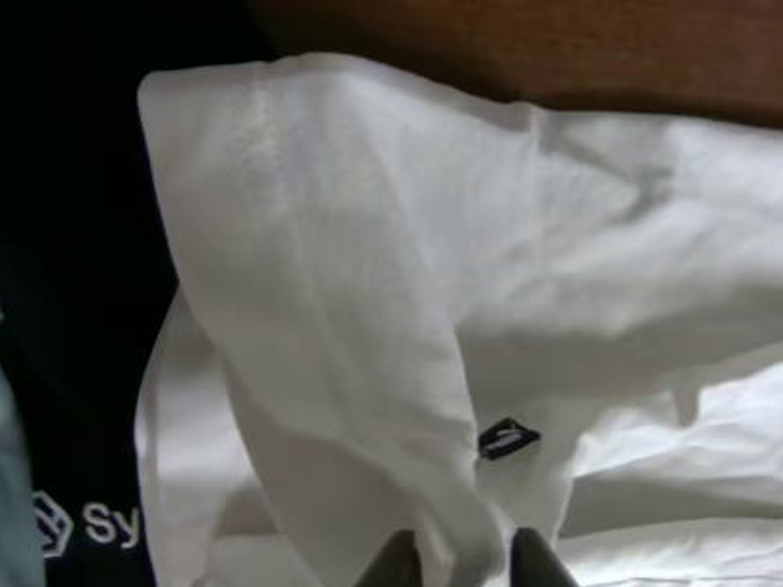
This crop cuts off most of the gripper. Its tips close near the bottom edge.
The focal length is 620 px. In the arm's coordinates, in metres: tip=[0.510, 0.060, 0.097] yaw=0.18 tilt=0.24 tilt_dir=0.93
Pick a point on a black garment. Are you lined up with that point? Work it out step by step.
Black garment: pixel (6, 143)
Spot straight below the gripper: (415, 372)
Gap right in the image ≈ -0.091 m
Gap up in the image ≈ 0.061 m
Image right, in the arm's axes = (cos(yaw), sin(yaw)) = (cos(0.18), sin(0.18)) = (0.984, 0.179)
Image up, in the arm's axes = (-sin(yaw), cos(yaw)) = (-0.179, 0.984)
Move = gap right * image right + gap up * image up = -0.091 * (0.984, 0.179) + 0.061 * (-0.179, 0.984) = (-0.100, 0.044) m
New position = tip + move = (0.510, 0.060) + (-0.100, 0.044) = (0.410, 0.104) m
Length of the move = sqrt((-0.100)^2 + 0.044^2) = 0.109 m
Lined up (within 0.02 m)? 0.109 >= 0.02, so no
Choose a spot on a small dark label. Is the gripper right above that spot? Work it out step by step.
Small dark label: pixel (510, 435)
Spot straight below the gripper: (415, 372)
Gap right in the image ≈ 0.029 m
Gap up in the image ≈ -0.024 m
Image right, in the arm's axes = (cos(yaw), sin(yaw)) = (cos(0.18), sin(0.18)) = (0.984, 0.179)
Image up, in the arm's axes = (-sin(yaw), cos(yaw)) = (-0.179, 0.984)
Move = gap right * image right + gap up * image up = 0.029 * (0.984, 0.179) + (-0.024) * (-0.179, 0.984) = (0.033, -0.018) m
New position = tip + move = (0.510, 0.060) + (0.033, -0.018) = (0.543, 0.042) m
Length of the move = sqrt(0.033^2 + (-0.018)^2) = 0.038 m
Lined up (within 0.02 m)? 0.038 >= 0.02, so no
